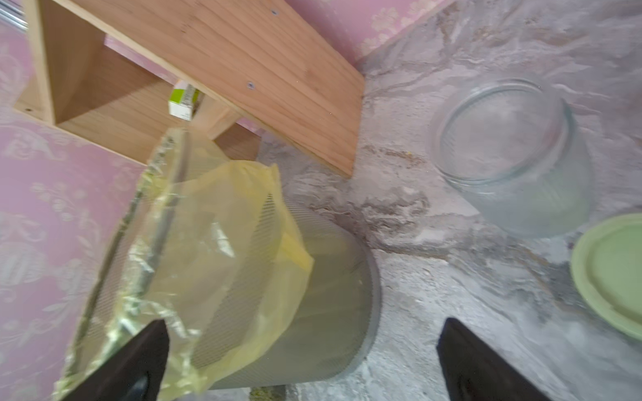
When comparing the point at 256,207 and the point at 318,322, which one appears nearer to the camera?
the point at 256,207

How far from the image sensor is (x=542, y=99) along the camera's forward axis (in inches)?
6.90

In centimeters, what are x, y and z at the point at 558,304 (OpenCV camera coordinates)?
(18.7, 7.5, 24.2)

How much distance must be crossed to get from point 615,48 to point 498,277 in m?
0.222

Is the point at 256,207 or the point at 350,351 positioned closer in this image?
the point at 256,207

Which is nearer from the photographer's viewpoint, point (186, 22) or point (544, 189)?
point (544, 189)

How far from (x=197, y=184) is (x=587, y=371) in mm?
303

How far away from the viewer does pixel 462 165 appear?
0.642ft

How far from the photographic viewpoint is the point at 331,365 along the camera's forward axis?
1.042ft

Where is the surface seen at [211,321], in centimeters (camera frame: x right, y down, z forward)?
(-6.8, 6.8, 17.1)

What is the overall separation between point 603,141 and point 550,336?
0.159 m

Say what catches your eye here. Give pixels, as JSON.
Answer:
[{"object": "pale green lid", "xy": [639, 282]}]

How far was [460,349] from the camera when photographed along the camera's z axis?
8.6 cm

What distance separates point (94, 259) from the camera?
63.5cm

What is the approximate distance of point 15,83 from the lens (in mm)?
564

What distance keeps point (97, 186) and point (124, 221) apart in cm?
44.8

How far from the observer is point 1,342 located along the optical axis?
0.522 metres

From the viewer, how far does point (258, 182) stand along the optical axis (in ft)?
0.746
